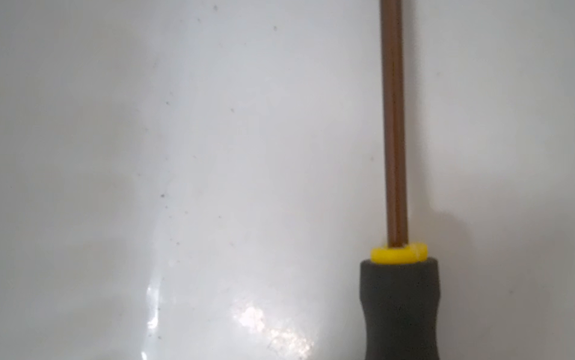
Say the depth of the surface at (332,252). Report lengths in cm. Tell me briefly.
The surface at (332,252) has a depth from the camera of 10.6 cm.

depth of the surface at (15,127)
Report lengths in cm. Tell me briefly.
The surface at (15,127) has a depth from the camera of 10.4 cm.

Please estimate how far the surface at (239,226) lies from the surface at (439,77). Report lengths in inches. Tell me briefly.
From the surface at (239,226) to the surface at (439,77) it is 2.4 in.

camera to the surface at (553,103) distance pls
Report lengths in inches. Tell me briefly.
Along the camera's viewing axis, the surface at (553,103) is 3.4 in out.

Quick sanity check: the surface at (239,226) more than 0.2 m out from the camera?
nope

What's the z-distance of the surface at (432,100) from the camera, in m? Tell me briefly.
The distance from the camera to the surface at (432,100) is 0.095 m.

